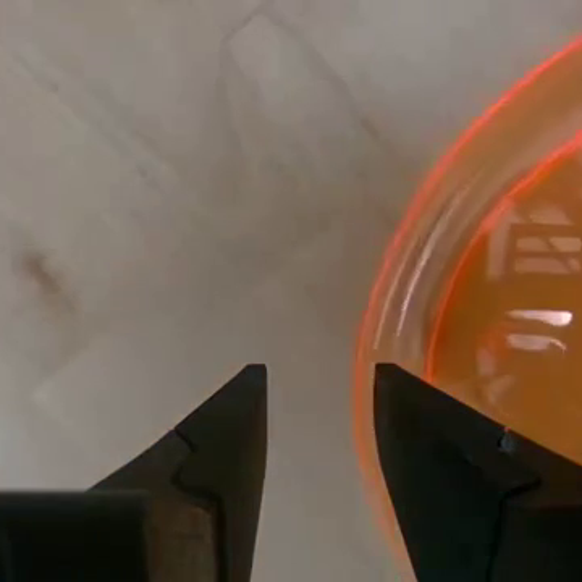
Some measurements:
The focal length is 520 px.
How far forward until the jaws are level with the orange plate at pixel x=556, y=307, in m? 0.005
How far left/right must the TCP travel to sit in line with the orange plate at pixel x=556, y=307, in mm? 50 right
